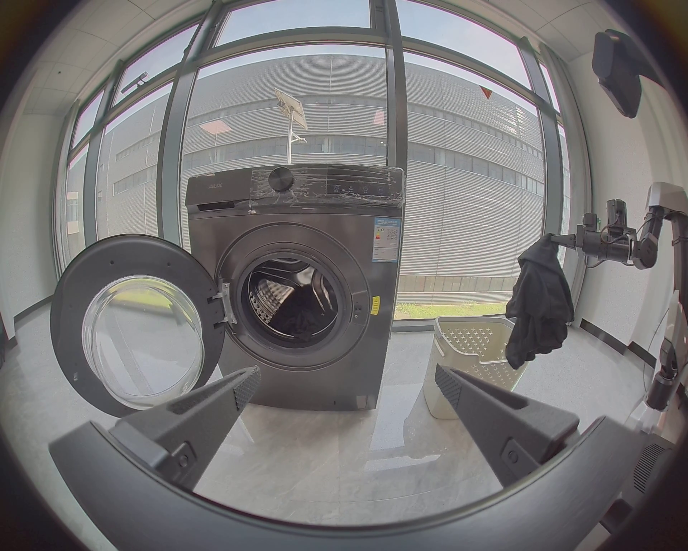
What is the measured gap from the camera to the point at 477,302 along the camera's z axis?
1255 mm

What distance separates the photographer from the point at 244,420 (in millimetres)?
548

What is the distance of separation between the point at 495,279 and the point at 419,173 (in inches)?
39.22

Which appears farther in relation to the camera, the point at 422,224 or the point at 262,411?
the point at 422,224

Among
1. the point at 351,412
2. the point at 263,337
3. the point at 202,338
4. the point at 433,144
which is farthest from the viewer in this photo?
the point at 433,144

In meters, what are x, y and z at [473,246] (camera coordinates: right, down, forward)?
(0.878, -0.191, 1.094)

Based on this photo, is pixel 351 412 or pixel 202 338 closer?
pixel 202 338

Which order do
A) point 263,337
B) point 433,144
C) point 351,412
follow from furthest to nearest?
point 433,144 → point 351,412 → point 263,337

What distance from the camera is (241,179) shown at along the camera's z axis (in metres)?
0.399

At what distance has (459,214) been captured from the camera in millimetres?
1035

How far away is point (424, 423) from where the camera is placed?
1.854 feet

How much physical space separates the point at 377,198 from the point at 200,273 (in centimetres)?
47.5

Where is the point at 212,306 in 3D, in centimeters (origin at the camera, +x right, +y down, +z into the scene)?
(-35.5, 8.5, 43.5)

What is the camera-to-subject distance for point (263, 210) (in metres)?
0.423

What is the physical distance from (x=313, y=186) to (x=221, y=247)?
29.6cm

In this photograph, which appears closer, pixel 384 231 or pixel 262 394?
pixel 384 231

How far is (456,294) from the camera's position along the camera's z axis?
122.7 centimetres

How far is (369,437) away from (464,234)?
1220 mm

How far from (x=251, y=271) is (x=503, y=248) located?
5.198 ft

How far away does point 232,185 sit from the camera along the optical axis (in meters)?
0.400

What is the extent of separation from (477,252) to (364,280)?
1083 millimetres

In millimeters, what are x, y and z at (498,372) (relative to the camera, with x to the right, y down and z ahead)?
(532, 335, 475)

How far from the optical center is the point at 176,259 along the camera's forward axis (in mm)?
340
